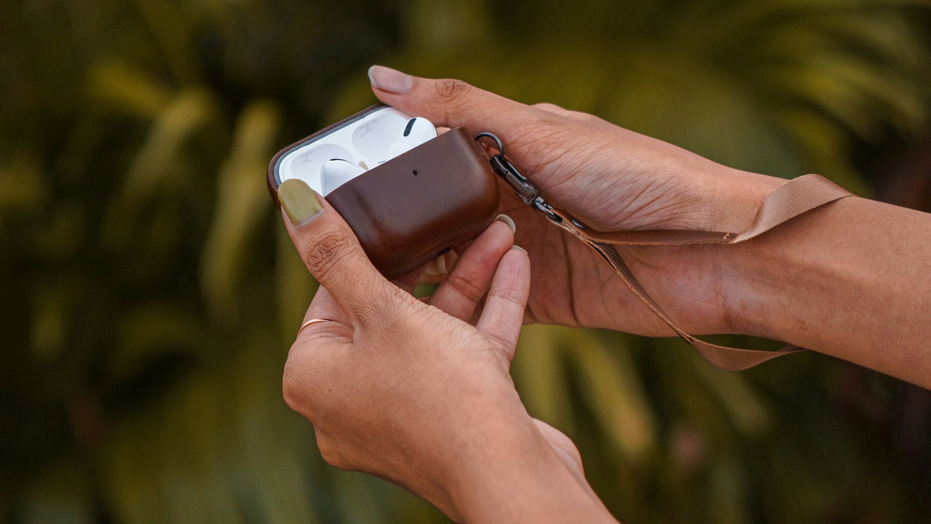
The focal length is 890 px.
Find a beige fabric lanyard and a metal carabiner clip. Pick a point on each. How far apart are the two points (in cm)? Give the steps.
Beige fabric lanyard: at (604, 245), depth ≈ 29.1 cm
Metal carabiner clip: at (518, 179), depth ≈ 28.3 cm
Difference in the image plane ≈ 3.5 cm
Depth difference = 29.1 - 28.3 = 0.8 cm
Total distance = √(difference in the image plane² + depth difference²) = √(3.5² + 0.8²) = 3.6 cm
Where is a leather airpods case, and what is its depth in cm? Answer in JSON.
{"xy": [398, 187], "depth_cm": 25.2}
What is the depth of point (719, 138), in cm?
39.4
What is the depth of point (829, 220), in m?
0.279
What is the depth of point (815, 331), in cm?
28.1
